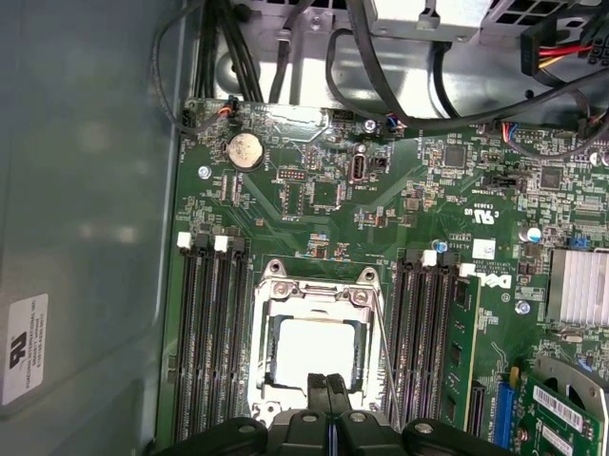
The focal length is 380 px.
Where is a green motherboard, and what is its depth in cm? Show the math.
Location: (333, 195)
Edge pixels: (169, 274), (549, 282)
Size in the image = √((549 - 169)² + (282 - 274)²) = 380 px
Real size ≈ 22.5 cm
Distance = focal length × real size / size in the image = 380 × 22.5 / 380 = 22.5 cm
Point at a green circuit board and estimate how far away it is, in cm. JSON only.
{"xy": [455, 189], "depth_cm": 22.1}
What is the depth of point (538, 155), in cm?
21.8
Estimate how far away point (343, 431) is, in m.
0.103
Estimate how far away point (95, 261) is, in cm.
14.9
